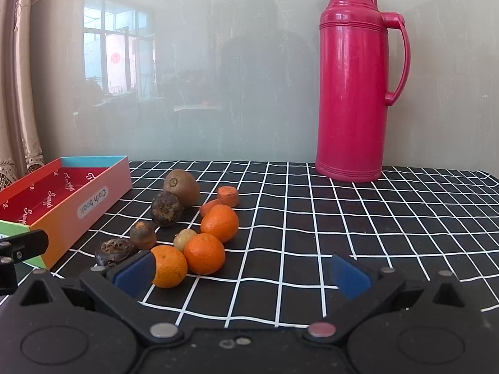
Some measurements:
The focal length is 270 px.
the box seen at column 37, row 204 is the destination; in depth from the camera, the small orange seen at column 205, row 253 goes farther
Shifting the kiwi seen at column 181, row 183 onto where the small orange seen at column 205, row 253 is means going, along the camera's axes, 1.9 inches right, 2.7 inches down and 4.2 inches back.
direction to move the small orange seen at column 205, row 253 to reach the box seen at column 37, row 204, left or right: left
